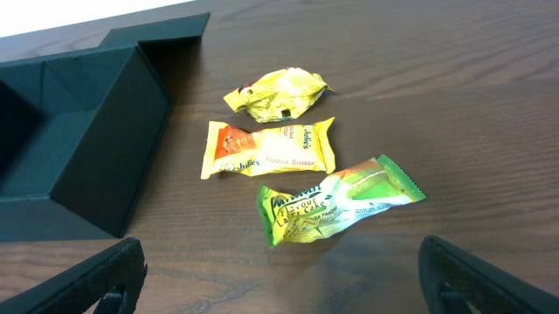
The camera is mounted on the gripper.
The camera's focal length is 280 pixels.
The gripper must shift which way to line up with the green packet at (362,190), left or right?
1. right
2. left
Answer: 1.
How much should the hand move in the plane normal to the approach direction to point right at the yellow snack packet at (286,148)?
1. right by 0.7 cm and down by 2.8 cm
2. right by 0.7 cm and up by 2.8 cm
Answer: 1.
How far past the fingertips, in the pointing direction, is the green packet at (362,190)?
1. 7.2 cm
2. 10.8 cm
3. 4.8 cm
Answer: 2.
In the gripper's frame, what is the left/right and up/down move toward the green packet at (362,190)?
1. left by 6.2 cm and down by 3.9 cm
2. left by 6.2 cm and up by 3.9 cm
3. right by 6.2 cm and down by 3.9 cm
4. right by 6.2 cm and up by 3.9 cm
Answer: 3.
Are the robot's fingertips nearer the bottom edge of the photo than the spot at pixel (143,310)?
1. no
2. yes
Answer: 1.
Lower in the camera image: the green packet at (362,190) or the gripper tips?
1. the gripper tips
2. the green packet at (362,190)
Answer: 1.
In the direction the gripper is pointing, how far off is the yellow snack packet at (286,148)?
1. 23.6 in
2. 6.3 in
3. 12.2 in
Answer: 2.
